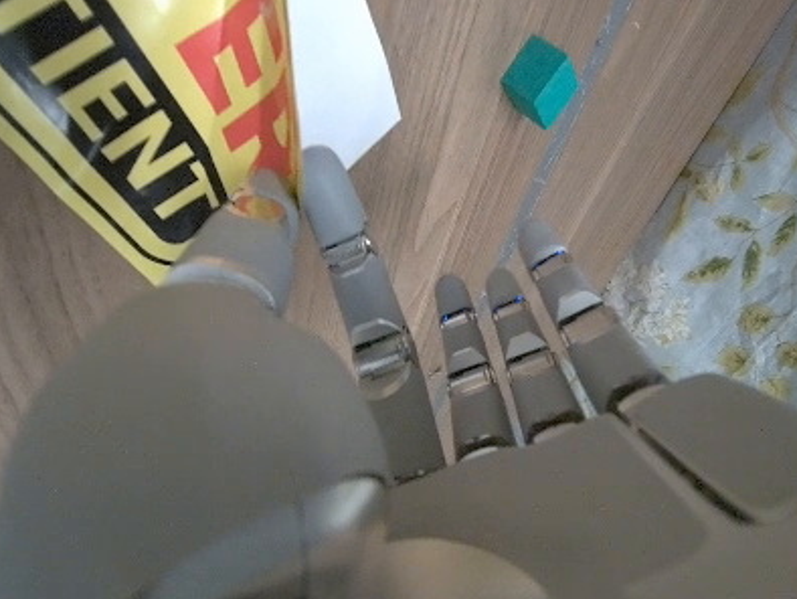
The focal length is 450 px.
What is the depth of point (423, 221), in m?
0.270
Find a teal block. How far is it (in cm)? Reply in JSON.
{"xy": [537, 77], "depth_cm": 22.6}
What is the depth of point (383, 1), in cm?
17.3
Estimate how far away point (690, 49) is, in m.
0.338
